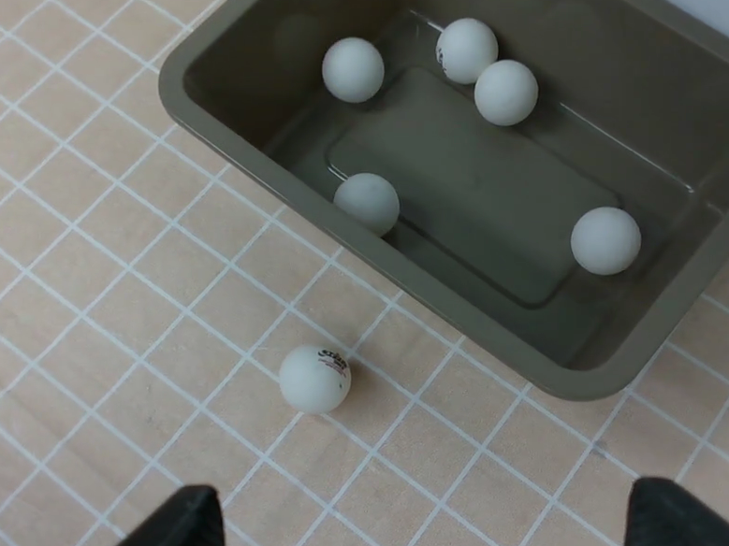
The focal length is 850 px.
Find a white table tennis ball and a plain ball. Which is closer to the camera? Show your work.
White table tennis ball: pixel (314, 369), depth ≈ 46.0 cm
Plain ball: pixel (352, 65), depth ≈ 54.8 cm
Compare the depths: 46.0 < 54.8
Closer: white table tennis ball
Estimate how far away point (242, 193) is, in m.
0.544
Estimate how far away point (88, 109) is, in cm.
56.8
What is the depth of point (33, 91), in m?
0.574
